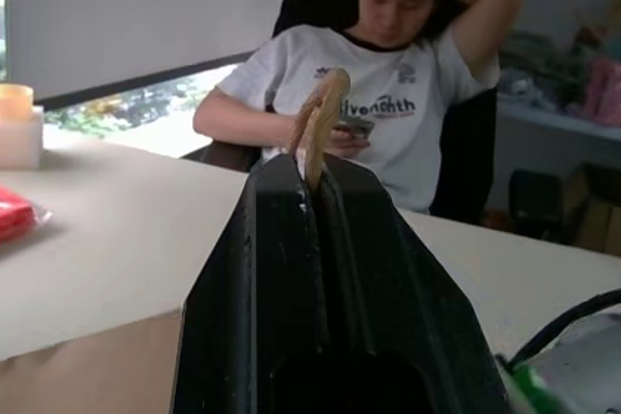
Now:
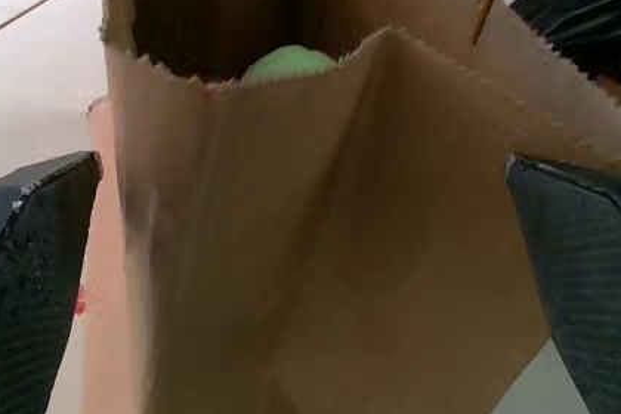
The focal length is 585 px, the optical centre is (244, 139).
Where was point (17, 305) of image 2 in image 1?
on the gripper
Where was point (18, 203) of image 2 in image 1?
on the gripper
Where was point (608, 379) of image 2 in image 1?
on the gripper
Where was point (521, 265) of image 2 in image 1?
out of view
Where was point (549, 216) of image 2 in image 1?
on the gripper
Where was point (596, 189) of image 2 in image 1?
on the gripper
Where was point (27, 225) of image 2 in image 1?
on the gripper
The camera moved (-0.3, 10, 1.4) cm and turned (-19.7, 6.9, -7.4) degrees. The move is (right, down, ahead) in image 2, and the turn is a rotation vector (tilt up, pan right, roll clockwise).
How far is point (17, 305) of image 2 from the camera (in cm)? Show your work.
Same point in image 1: it moves with the camera, so can't triangulate
Depth by eye ≈ 6.8 cm
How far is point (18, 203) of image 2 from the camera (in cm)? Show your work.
Same point in image 1: it moves with the camera, so can't triangulate
Depth by eye ≈ 7.1 cm
